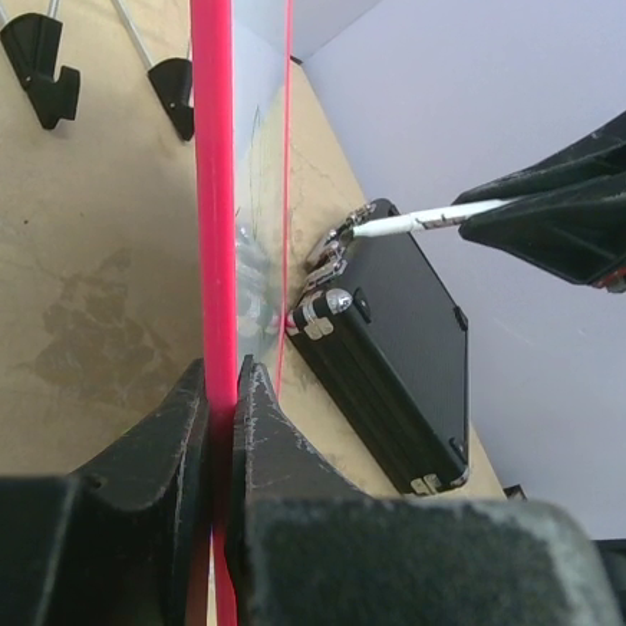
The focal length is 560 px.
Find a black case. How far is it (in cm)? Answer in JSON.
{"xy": [375, 323], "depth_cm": 46.7}
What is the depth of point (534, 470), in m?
0.752
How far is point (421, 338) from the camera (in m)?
0.545
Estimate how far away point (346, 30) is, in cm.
90.4
